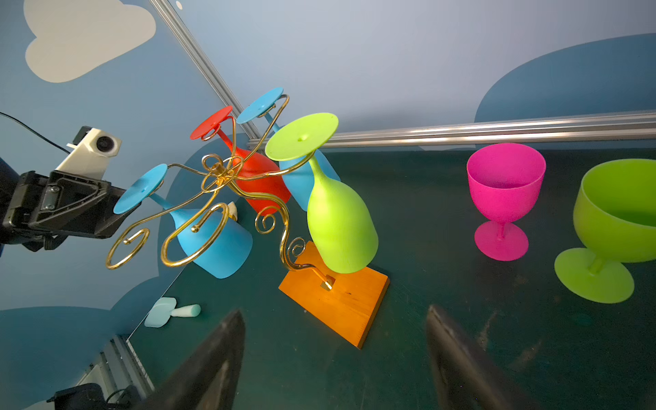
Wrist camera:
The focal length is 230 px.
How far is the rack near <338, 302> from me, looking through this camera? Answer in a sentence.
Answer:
That's 0.431 m.
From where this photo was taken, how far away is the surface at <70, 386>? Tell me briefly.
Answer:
0.615 m or so.
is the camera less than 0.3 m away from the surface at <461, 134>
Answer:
no
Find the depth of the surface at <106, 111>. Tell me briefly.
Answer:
Estimated at 0.621 m.
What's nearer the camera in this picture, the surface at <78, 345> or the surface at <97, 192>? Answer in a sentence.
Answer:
The surface at <97, 192> is nearer.
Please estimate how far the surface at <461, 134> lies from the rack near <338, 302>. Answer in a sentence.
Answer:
It comes to 0.418 m.
